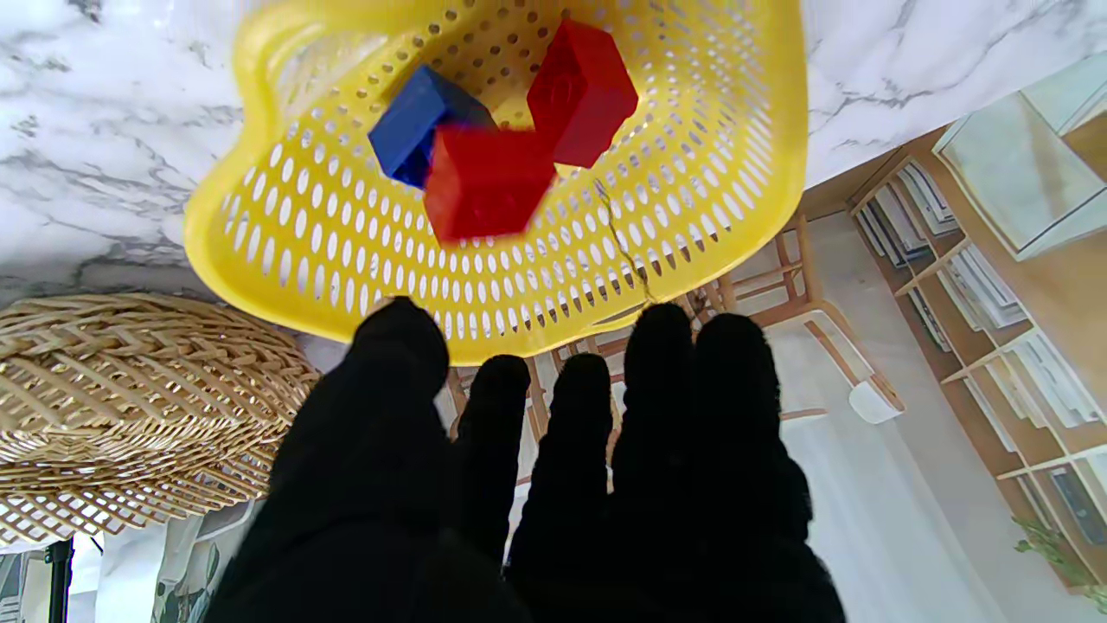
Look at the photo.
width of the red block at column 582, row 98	3 cm
